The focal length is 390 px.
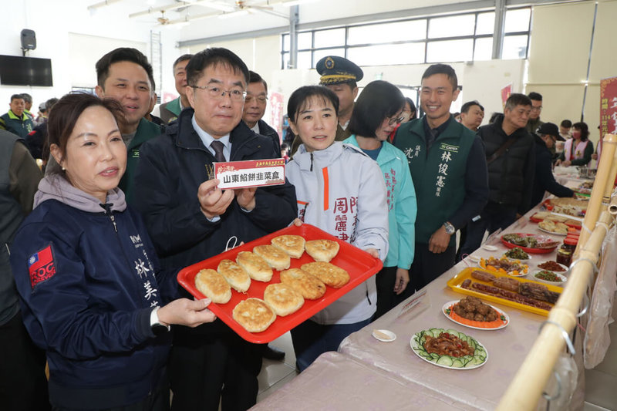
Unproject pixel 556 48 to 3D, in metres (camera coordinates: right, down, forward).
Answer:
(5.68, -3.60, 8.90)

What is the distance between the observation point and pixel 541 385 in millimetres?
514

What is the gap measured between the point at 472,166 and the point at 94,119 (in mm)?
2227

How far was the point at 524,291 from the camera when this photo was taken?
182 centimetres

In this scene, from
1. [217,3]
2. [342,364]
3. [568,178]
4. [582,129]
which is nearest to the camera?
[342,364]

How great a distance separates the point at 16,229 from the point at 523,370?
1.96 meters

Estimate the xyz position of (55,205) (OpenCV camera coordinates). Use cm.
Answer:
(-74, 0, 113)

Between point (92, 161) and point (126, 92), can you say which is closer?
point (92, 161)

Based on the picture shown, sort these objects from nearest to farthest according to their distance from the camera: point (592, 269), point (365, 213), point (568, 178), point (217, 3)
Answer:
point (592, 269) < point (365, 213) < point (568, 178) < point (217, 3)

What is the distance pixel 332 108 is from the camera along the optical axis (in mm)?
1793

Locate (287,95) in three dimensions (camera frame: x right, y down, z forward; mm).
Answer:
(-703, -3655, 12883)

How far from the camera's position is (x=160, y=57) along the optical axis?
15656 millimetres

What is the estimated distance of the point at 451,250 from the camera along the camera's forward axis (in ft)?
8.65

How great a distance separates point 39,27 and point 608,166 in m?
15.4

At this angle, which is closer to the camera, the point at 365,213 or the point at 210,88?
the point at 210,88

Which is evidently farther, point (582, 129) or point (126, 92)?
point (582, 129)

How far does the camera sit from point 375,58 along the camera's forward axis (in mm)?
11523

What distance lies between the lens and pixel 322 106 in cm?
176

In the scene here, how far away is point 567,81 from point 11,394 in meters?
10.9

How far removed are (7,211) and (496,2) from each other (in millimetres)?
10367

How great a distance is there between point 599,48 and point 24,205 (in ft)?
35.5

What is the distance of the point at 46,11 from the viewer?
481 inches

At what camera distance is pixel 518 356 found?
1367mm
